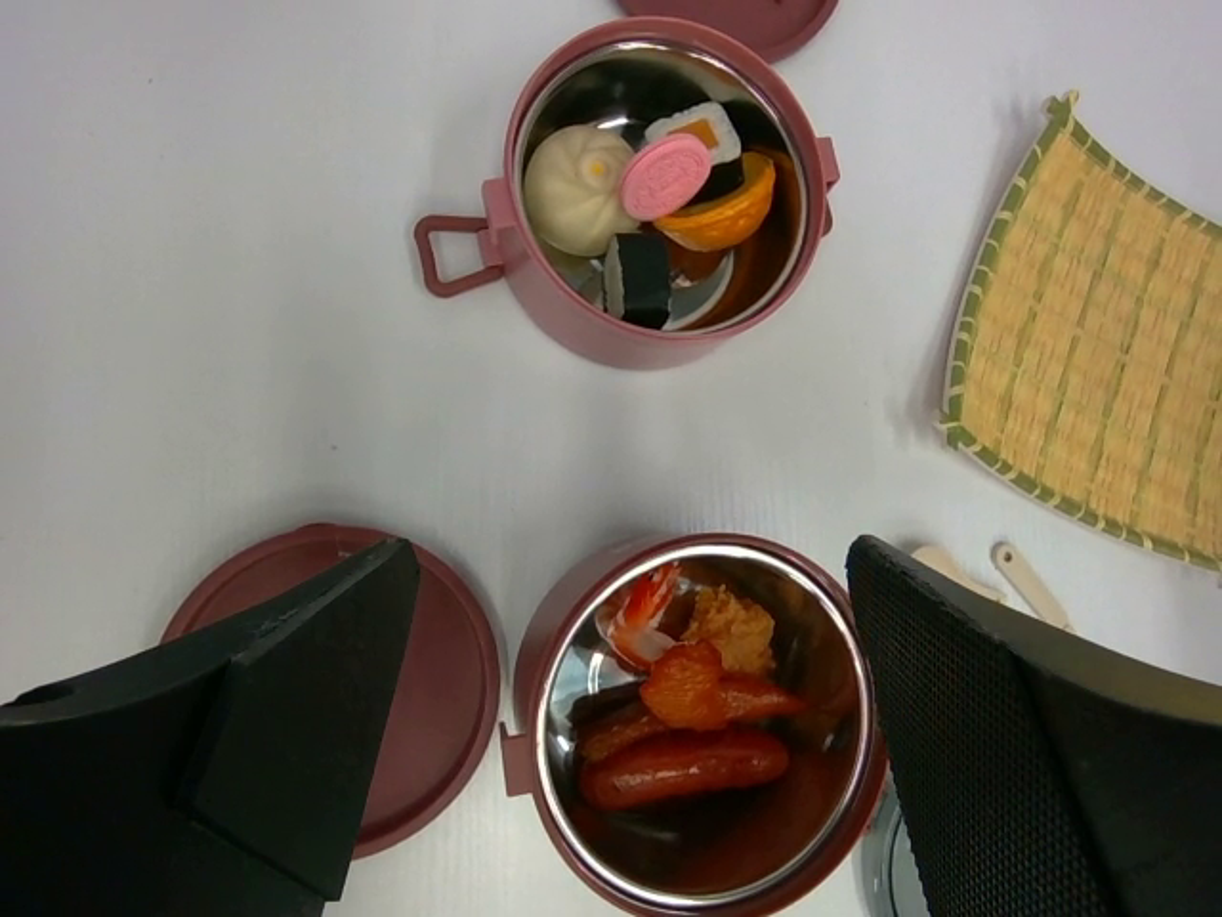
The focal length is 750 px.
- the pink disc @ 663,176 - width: 4.2 centimetres.
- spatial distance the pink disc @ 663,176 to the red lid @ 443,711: 26.0 centimetres.
